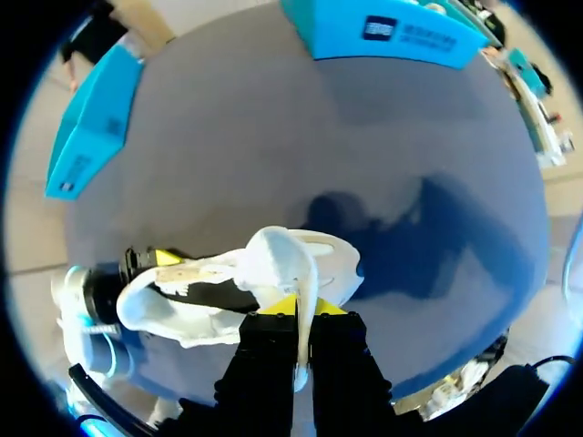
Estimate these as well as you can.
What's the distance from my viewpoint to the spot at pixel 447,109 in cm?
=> 21.9 centimetres
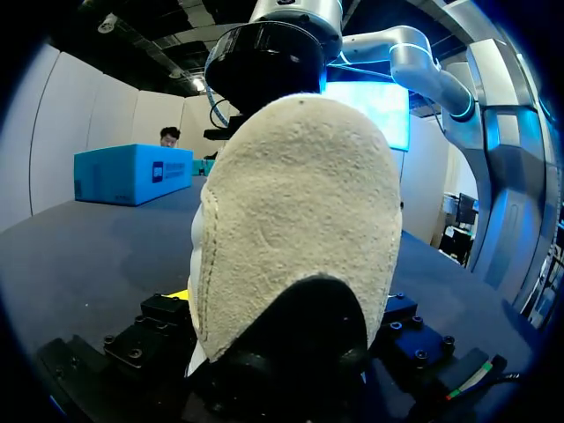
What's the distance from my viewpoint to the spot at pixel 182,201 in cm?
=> 42.1 centimetres
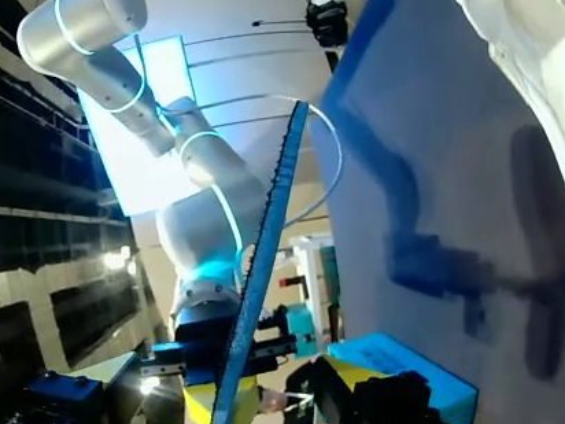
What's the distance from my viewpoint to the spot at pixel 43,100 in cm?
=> 371.9 centimetres
